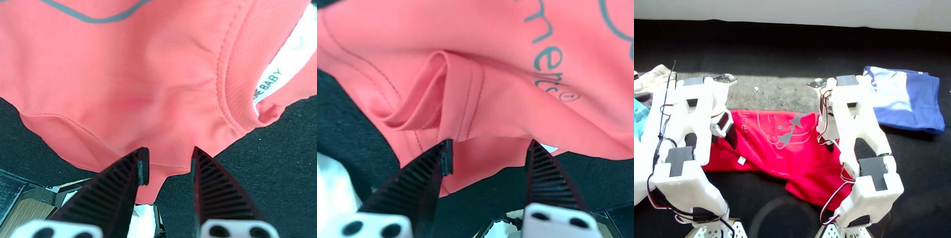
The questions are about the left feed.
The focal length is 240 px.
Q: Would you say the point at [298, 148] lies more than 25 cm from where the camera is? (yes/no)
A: no
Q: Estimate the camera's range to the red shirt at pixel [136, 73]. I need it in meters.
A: 0.132 m
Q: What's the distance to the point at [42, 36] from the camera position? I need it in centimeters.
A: 13.1 cm
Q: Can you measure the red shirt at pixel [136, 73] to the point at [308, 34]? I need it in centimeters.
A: 8.1 cm
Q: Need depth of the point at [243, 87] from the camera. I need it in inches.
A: 4.7 in
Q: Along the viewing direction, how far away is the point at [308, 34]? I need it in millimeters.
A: 97 mm
